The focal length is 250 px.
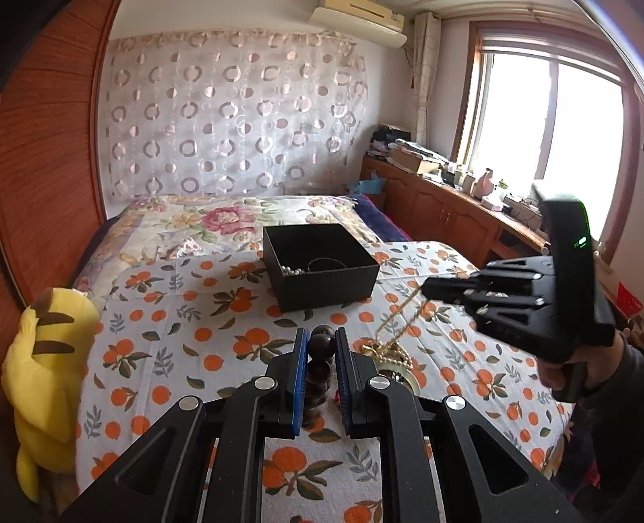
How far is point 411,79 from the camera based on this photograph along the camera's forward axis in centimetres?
184.1

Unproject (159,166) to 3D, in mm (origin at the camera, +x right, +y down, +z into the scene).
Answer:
(-1335, -883, 1581)

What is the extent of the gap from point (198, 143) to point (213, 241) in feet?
4.173

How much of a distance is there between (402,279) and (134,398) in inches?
16.13

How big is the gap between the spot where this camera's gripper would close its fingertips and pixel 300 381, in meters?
0.047

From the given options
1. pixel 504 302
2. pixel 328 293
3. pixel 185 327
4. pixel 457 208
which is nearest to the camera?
pixel 504 302

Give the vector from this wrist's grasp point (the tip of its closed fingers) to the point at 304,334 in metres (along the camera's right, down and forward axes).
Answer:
(-0.008, -0.006, -0.013)

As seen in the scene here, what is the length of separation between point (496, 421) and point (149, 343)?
1.325 ft

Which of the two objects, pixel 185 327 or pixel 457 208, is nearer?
pixel 185 327

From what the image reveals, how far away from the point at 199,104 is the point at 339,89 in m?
1.185

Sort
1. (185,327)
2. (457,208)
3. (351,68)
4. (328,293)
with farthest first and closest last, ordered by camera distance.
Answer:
(351,68) → (457,208) → (328,293) → (185,327)

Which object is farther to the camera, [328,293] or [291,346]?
[328,293]

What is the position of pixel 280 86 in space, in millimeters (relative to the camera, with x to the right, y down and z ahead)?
(-337, -1531, 1576)

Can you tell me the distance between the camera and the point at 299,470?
0.153 metres

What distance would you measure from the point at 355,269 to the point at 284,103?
2.006m

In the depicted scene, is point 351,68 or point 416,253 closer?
point 416,253

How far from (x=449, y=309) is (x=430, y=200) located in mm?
1493

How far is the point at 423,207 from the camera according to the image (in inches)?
65.51

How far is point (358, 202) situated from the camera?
1.506 metres

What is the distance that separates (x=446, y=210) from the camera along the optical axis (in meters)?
1.479

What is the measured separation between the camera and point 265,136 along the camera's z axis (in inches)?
71.20

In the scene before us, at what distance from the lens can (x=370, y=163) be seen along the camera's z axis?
2.151 m

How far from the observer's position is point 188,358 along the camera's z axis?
222 millimetres

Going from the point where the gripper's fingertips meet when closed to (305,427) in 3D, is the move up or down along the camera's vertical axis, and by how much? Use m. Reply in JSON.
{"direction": "down", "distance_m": 0.100}

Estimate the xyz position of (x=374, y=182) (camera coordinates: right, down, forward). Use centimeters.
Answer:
(43.8, -76.7, 194.0)

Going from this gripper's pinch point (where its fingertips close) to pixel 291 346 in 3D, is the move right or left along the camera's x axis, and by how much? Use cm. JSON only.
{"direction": "left", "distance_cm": 3.3}

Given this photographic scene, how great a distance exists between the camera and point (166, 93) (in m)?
1.250
